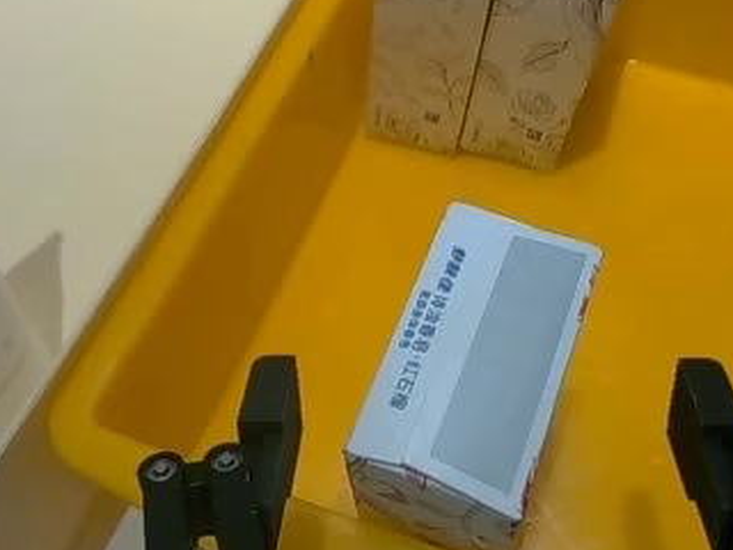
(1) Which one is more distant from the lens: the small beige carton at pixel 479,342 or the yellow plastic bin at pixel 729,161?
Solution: The yellow plastic bin
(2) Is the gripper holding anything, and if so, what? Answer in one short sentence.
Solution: No, the gripper's jaws are open and not holding anything.
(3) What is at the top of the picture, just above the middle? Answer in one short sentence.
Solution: It looks like two beige boxes with a floral pattern, standing side by side.
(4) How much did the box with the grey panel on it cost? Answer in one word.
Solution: Unknown
